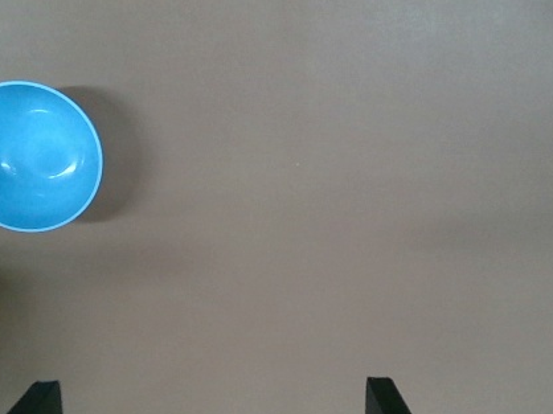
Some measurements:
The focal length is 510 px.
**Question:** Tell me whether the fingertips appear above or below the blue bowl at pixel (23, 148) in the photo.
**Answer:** The fingertips appear below the blue bowl at pixel (23, 148) in the photo.

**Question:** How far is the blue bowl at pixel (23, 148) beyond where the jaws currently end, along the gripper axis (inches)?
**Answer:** 13.1 in or so.

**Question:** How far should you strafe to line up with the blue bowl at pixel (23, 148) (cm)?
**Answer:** Roughly 20.6 cm to the left for the blue bowl at pixel (23, 148).

